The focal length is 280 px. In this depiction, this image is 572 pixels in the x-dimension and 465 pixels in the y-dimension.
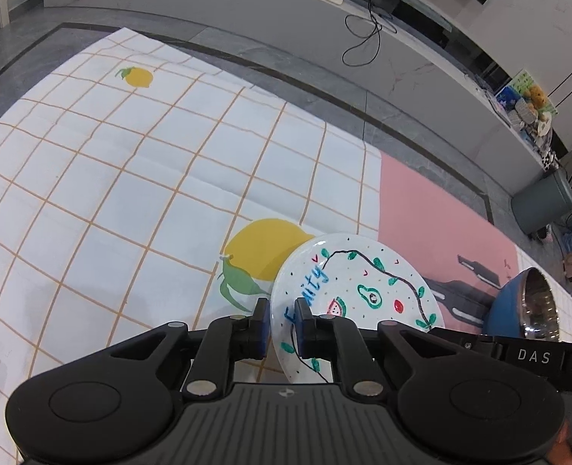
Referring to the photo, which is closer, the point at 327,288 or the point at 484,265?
the point at 327,288

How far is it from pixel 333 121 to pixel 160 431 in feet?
3.281

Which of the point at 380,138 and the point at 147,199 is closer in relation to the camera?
the point at 147,199

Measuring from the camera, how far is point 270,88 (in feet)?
2.939

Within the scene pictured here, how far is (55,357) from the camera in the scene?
120mm

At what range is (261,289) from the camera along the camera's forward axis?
187 mm

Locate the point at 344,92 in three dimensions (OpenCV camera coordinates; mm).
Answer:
(235, -569, 1040)

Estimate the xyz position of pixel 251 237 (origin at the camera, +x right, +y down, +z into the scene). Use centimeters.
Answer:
(-2.4, 0.4, 20.0)

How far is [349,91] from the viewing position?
1.062 m

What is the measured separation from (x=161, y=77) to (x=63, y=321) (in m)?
0.242

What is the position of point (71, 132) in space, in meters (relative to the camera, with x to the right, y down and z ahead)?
(-0.185, -0.088, 0.183)

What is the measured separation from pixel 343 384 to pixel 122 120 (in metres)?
0.252

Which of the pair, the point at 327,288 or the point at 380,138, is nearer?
the point at 327,288

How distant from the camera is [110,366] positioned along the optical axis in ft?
0.196

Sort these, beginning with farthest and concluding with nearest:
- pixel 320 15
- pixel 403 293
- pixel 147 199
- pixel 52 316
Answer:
pixel 320 15, pixel 403 293, pixel 147 199, pixel 52 316

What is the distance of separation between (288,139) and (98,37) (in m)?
1.202

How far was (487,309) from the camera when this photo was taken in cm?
25.9

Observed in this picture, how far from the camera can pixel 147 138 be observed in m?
0.205

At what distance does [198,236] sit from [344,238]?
107 mm

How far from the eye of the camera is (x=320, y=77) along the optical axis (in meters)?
1.039

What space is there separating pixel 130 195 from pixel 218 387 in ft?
0.550

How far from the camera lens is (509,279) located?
30.1 centimetres

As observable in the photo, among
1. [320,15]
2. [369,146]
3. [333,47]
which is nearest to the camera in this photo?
[369,146]
